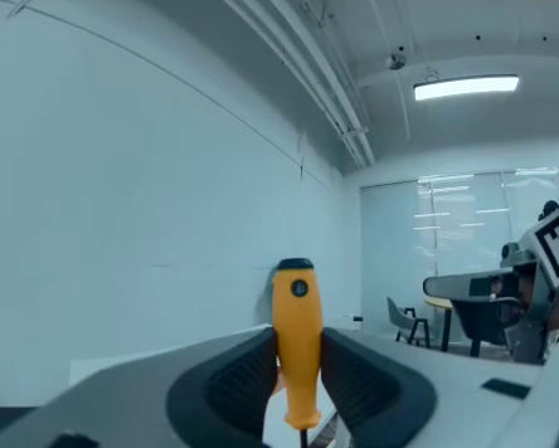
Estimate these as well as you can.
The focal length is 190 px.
How far back from the lens is the upright screwdriver at pixel (296,342) (m)? Just the number. 0.10
Estimate the true distance between the upright screwdriver at pixel (296,342) and the spot at (266,263). I need it in m. Just the number. 1.37
Which is nearer to us in this shot, the spot at (310,81) or the spot at (462,141)? spot at (310,81)
depth check: the spot at (232,330) beyond the spot at (427,191)? Answer yes or no. no
Estimate the distance between the camera and the spot at (227,295). I need it in m. Just the number. 1.13
What depth does the camera see the spot at (266,263) at (m)? Just the number. 1.44
the spot at (320,155) further than 1 m from cam
Answer yes or no. yes
Give me the direct distance from the spot at (427,191) to the spot at (310,81). I need it in m. Just the number. 2.22
